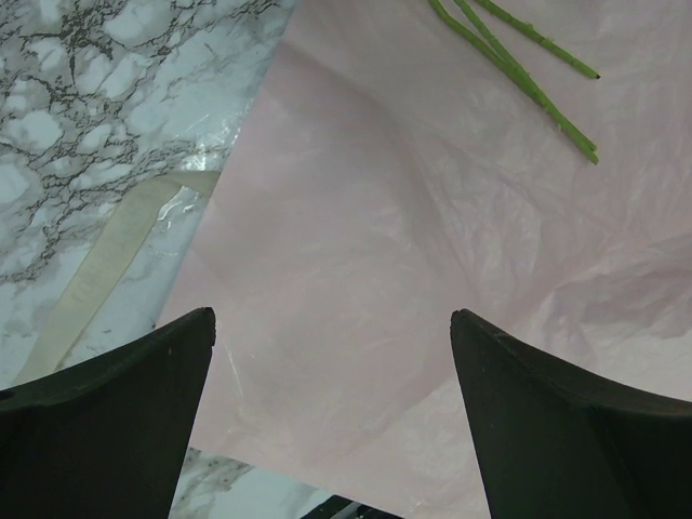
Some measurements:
Camera distance of the point at (307, 355)? (in mm)
Answer:
I'd say 333 millimeters.
Camera distance of the point at (22, 182)? (in mm)
Answer:
I'd say 266 millimeters.
Camera distance of the point at (502, 495)? (in mm)
Answer:
I'd say 102 millimeters.
Camera distance of the point at (559, 186)? (in mm)
Answer:
I'd say 318 millimeters.
